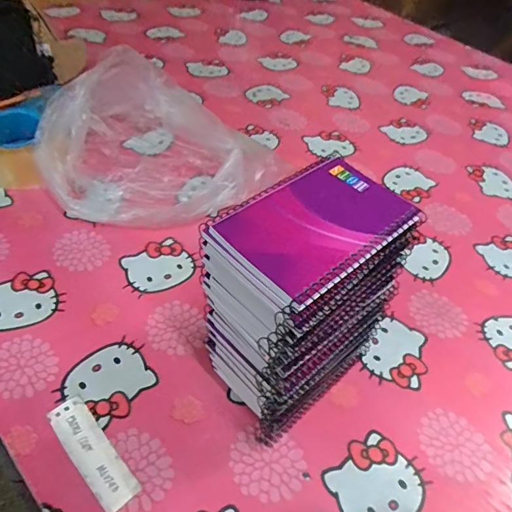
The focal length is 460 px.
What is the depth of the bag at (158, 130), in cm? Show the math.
Endpoints: (70, 81), (238, 204)
True span ≈ 28.4 cm
Span in pixels = √((238 - 70)² + (204 - 81)²) = 208 px
Distance = focal length · true span / span in pixels = 460 · 28.4 / 208 = 62.8 cm
